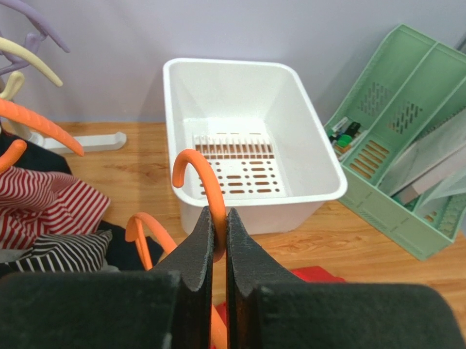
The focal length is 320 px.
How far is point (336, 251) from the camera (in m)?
0.62
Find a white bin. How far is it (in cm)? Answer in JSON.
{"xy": [241, 115], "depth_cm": 75.9}
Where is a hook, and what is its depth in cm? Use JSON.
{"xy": [215, 199], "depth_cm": 13.5}
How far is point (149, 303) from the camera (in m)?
0.03
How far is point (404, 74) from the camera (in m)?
0.69
